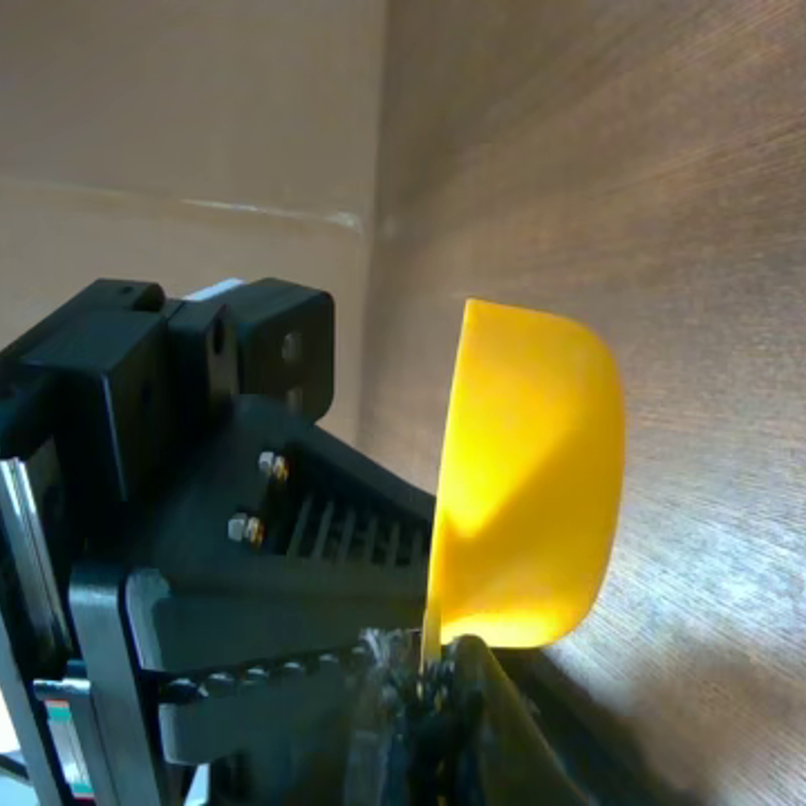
Along whichever side is longest, how long is the yellow scoop in millimeters?
51 millimeters
Set the gripper width for the yellow scoop: how wide is it in millimeters?
27 millimeters
